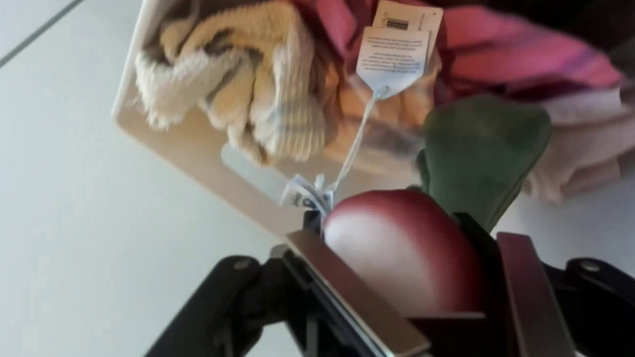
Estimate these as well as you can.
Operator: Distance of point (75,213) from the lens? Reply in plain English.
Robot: Point (75,213) sits about 22.2in away.
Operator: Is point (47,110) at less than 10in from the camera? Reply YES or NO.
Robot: NO
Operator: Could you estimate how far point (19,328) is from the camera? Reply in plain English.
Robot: Roughly 20.3in.
